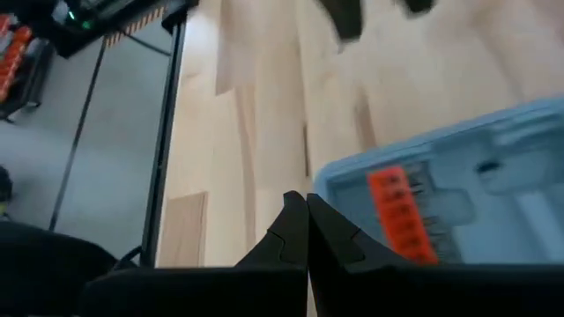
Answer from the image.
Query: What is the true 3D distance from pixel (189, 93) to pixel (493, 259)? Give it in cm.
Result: 26.7 centimetres
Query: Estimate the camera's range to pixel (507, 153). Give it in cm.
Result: 13.3 centimetres
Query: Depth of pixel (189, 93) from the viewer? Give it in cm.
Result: 28.4 centimetres
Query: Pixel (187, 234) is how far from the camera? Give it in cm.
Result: 22.2 centimetres
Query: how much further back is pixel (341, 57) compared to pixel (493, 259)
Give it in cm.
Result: 9.0 centimetres
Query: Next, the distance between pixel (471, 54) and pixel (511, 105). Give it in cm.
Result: 4.0 centimetres
